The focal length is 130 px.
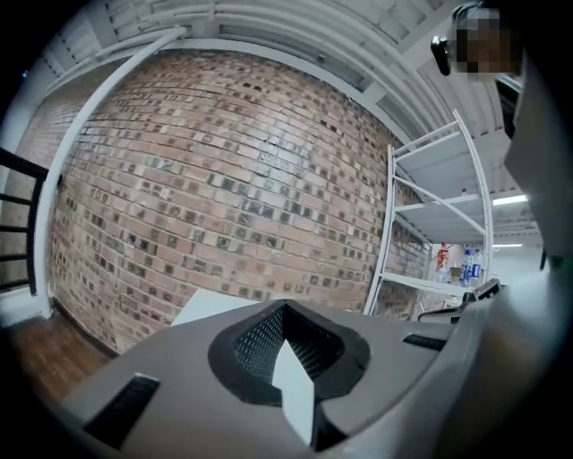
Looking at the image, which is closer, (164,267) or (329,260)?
(164,267)

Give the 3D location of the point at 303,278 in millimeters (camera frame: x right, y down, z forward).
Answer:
(82, 240, 620)

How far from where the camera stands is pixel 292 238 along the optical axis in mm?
612

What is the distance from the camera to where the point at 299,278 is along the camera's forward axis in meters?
0.61

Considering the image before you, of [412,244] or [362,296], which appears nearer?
[362,296]

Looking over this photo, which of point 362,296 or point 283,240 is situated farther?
point 362,296

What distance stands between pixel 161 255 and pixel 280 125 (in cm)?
84.7

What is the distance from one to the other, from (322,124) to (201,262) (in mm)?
1000

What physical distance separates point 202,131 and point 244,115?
0.23 m

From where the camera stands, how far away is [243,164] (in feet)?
1.84

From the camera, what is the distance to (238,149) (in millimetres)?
556

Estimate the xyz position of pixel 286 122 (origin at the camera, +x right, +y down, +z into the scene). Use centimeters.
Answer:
(-0.4, -58.5, 63.5)

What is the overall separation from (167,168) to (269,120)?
55.5 cm

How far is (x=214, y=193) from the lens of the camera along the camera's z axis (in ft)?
1.71

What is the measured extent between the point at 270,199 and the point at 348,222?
0.45 meters

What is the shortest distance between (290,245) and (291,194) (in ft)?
0.78

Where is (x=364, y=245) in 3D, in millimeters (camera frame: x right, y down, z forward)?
(472, 103, 747)

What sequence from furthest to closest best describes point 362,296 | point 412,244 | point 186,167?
point 412,244
point 362,296
point 186,167

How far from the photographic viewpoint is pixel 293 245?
612 mm

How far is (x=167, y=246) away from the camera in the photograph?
17.76 inches

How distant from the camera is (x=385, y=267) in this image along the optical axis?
0.81m

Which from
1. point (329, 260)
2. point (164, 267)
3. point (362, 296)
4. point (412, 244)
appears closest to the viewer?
point (164, 267)

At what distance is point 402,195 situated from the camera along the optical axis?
91.5 centimetres
